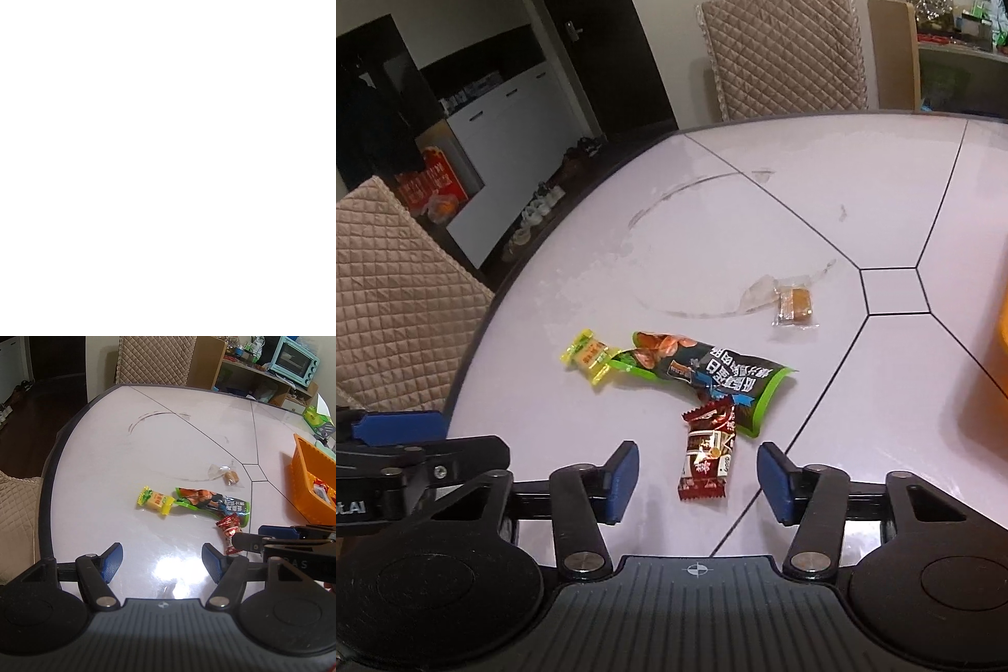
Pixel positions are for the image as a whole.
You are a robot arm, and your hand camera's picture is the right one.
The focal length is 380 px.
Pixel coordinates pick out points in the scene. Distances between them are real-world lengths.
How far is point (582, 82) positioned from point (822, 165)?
296.3cm

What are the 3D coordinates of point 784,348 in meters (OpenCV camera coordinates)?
(0.070, 0.007, 0.234)

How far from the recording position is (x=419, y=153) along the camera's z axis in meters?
1.607

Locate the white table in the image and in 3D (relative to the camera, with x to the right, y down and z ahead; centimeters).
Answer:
(801, 170), at (13.2, -17.4, 36.2)

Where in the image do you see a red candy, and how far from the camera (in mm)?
(705, 455), 187 mm

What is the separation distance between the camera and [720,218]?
0.347 m

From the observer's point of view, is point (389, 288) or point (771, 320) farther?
point (389, 288)

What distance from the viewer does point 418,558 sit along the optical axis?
0.048m

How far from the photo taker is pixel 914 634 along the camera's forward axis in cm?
3.2

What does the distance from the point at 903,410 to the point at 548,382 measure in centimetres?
24.4

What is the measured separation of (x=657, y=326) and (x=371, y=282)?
737mm

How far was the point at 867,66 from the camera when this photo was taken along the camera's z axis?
0.928 metres

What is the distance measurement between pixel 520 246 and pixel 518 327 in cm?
188.5

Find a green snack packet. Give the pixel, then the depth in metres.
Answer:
[697, 369], 0.215 metres

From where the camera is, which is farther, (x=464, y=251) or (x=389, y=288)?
(x=464, y=251)

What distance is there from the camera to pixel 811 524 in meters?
0.066

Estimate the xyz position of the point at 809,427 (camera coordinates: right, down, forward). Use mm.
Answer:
(75, 50, 196)

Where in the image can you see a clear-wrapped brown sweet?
(794, 305)

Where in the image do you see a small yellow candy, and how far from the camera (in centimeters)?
[589, 356], 26.6 centimeters

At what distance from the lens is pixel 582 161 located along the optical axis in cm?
253.2

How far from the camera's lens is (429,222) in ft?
5.665

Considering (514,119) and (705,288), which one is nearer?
(705,288)
